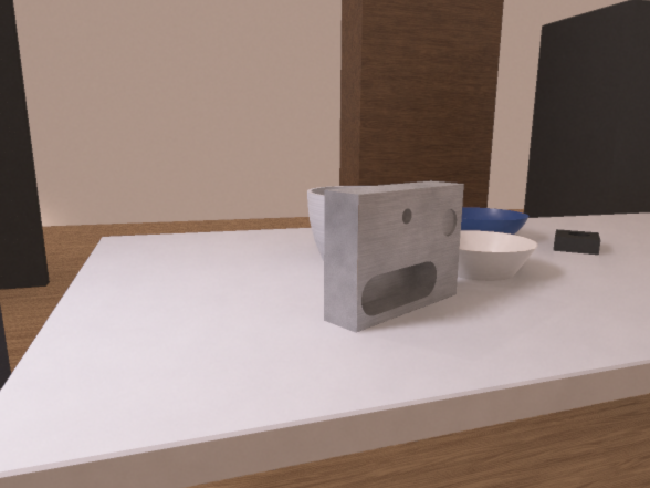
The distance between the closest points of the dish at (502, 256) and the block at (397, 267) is 4 cm.
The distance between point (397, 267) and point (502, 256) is 17 cm.
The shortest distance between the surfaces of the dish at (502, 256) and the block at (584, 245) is 13 cm.
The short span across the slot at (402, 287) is 4 cm.
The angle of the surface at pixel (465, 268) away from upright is 32°.
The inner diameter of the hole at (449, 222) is 3 cm.
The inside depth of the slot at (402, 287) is 3 cm.
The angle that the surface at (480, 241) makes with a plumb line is 32°.
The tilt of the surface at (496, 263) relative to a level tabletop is 58°.
